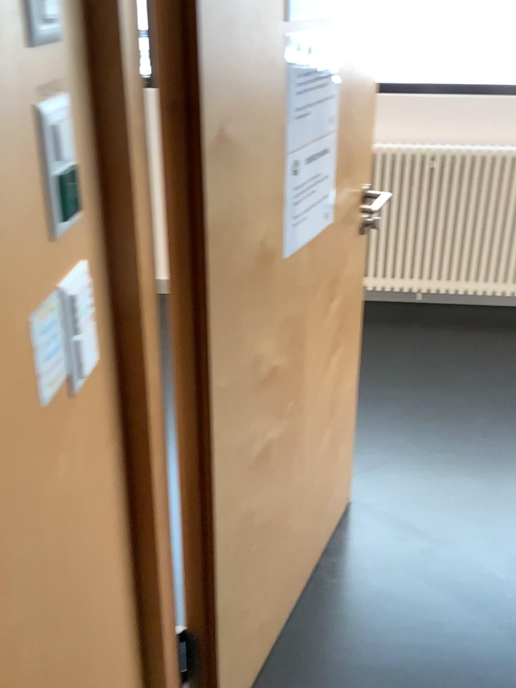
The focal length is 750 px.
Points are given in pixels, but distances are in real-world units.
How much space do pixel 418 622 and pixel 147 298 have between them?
1337 mm

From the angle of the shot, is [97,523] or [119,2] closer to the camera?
[119,2]

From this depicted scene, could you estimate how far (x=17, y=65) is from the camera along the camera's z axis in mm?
722

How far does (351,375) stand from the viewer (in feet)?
7.14

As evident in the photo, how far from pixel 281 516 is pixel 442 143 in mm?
2289

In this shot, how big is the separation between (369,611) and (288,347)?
2.77 ft

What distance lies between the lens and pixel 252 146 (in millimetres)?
1302

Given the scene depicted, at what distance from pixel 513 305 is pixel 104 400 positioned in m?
3.11

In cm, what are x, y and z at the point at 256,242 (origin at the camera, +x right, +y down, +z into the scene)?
(0, -19, 140)

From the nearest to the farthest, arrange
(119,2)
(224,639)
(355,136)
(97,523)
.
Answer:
(119,2) → (97,523) → (224,639) → (355,136)

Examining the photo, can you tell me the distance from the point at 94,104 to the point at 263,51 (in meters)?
0.44

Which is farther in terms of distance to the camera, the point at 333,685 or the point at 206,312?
the point at 333,685

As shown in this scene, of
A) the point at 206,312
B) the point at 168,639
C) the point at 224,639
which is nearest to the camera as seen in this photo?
the point at 206,312

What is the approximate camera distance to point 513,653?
192 centimetres

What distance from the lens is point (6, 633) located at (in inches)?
30.8

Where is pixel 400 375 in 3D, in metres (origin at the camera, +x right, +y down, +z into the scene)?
(0.61, 0.14, 3.20)

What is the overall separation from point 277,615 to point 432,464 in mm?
926

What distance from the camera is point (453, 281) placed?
3763 mm

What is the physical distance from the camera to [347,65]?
1650 mm

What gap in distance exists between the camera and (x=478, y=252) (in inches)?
145

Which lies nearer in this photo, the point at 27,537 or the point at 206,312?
the point at 27,537

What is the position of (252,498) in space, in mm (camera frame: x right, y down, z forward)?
(-11, 336, 1642)

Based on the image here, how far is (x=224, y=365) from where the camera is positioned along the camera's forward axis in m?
1.39
